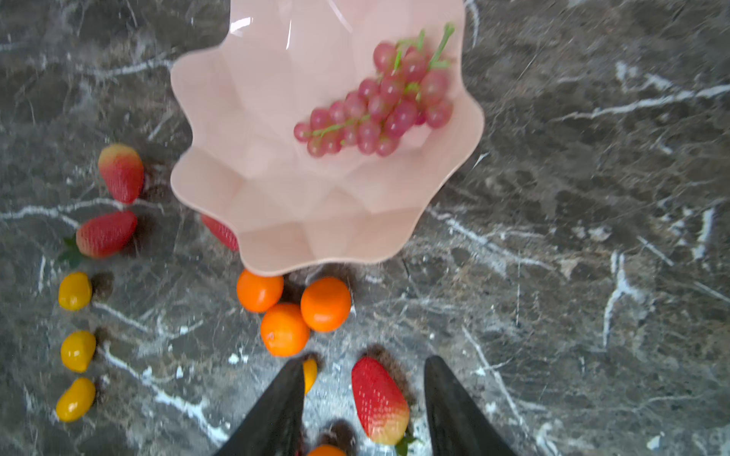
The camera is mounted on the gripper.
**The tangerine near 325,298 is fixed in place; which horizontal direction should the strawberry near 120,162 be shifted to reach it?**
right

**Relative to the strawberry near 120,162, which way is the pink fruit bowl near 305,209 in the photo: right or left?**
right

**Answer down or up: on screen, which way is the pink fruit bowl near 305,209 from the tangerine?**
up

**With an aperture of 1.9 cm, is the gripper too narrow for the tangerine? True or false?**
true

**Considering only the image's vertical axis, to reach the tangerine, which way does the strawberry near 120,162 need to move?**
down

